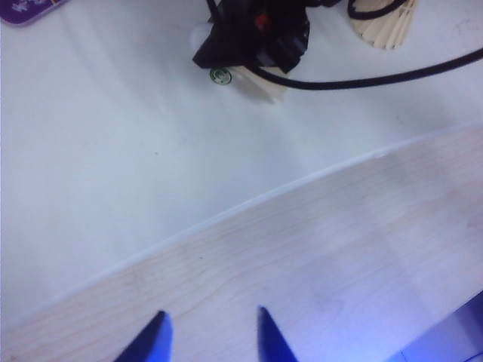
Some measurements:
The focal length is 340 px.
Along where the gripper points, the separation between its tips and the purple card at (20, 11) is 20.5 cm.
To grasp the purple card at (20, 11), the jaws have to slide left.
